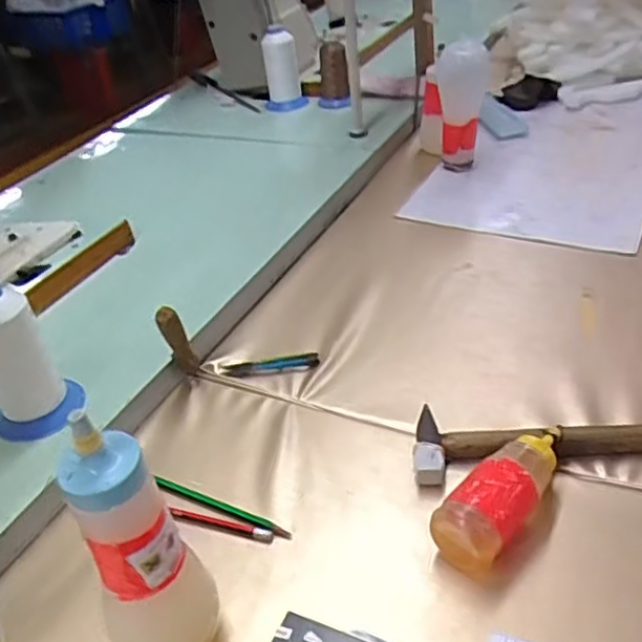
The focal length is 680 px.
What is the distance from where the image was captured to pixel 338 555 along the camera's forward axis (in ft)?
1.667

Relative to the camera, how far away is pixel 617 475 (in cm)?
53.9

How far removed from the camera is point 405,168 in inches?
40.70

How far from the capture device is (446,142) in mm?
989

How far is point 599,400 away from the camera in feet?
2.006

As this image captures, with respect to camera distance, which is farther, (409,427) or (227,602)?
(409,427)

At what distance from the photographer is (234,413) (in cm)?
64.2

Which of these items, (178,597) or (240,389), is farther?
(240,389)

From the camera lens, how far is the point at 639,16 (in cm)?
125.3

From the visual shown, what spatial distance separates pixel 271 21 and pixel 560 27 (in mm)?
523

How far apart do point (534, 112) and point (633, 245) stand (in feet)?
1.333

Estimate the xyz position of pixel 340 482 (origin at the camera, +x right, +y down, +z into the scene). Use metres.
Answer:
(0.016, 0.132, 0.562)

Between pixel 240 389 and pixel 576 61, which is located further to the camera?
pixel 576 61

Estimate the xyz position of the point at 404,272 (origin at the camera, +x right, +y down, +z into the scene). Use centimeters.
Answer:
(10.0, -5.8, 81.7)

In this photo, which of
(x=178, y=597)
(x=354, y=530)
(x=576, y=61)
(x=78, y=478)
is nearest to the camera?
(x=78, y=478)

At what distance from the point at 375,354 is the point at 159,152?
2.150 ft

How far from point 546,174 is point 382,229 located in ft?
0.794

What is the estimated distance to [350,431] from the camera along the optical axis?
61.1 centimetres

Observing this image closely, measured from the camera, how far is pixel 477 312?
732mm

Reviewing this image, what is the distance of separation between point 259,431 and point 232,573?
0.471ft

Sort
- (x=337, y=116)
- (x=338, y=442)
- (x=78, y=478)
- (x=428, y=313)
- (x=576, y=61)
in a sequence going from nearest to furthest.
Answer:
(x=78, y=478) → (x=338, y=442) → (x=428, y=313) → (x=337, y=116) → (x=576, y=61)

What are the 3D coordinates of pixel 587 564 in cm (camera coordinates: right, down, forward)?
(18.9, 17.2, 48.2)

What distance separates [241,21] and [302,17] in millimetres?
107
